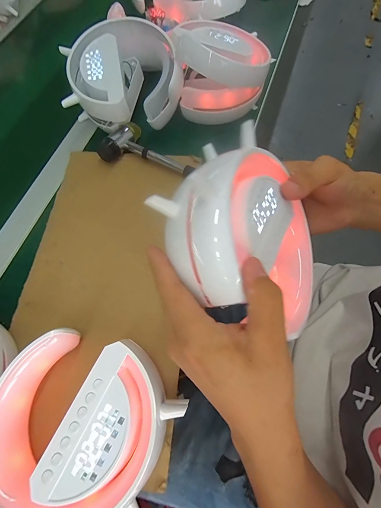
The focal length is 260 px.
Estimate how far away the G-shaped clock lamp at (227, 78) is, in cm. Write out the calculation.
Endpoints: (179, 60), (274, 60)
Actual size: about 14.8 cm
Apparent size = 274 - 179 = 95 px
Depth = focal length * actual size / apparent size = 260 * 14.8 / 95 = 40.5 cm
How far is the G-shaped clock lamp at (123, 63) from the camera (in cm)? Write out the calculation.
Endpoints: (66, 73), (183, 73)
Actual size: about 17.7 cm
Apparent size = 183 - 66 = 117 px
Depth = focal length * actual size / apparent size = 260 * 17.7 / 117 = 39.3 cm
